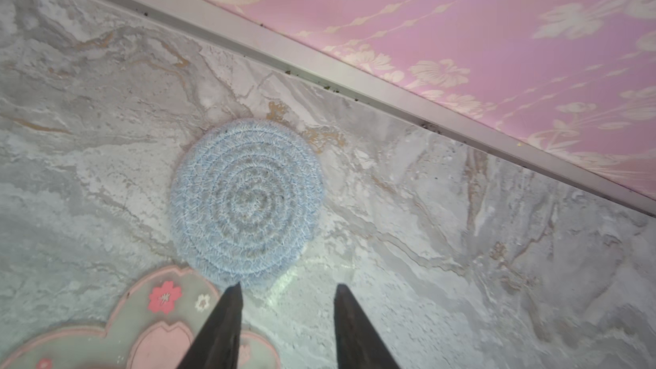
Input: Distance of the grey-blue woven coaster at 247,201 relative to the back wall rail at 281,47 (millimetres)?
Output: 122
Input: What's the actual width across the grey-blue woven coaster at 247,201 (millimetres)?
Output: 102
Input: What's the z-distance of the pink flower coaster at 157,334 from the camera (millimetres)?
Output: 160
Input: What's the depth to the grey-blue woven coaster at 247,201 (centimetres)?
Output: 18.1
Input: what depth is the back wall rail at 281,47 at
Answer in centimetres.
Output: 22.5
